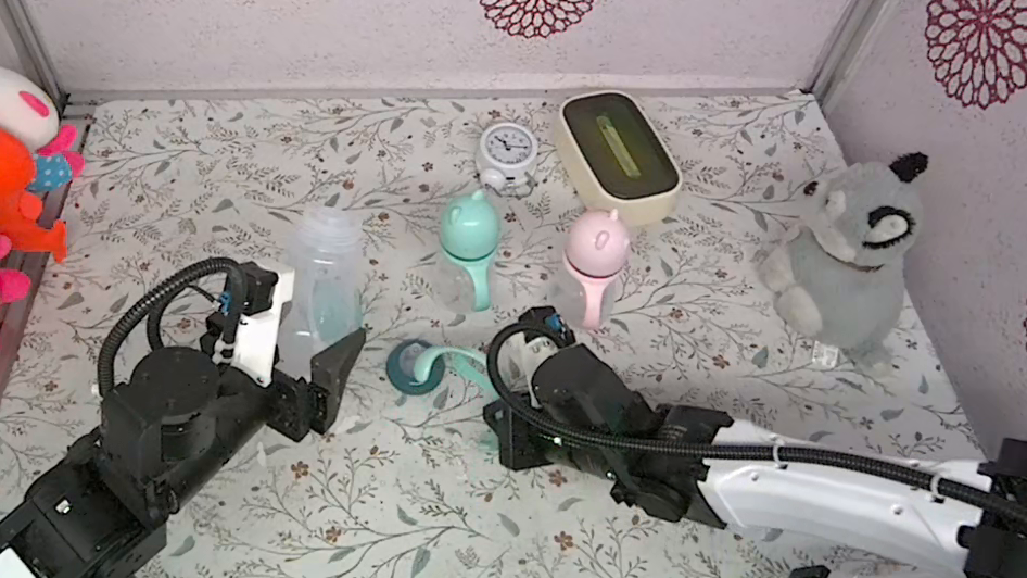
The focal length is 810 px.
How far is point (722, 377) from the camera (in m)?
0.953
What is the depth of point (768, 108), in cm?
122.6
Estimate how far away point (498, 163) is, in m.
1.109
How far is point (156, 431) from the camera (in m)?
0.511
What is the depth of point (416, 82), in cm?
127.1
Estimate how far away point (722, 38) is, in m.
1.220
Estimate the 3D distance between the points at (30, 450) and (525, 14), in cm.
85.0
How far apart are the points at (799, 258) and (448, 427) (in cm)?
45.4
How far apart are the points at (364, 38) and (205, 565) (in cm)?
72.7
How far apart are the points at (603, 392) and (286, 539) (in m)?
0.394
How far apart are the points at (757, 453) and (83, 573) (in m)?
0.459
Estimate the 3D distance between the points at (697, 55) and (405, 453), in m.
0.751
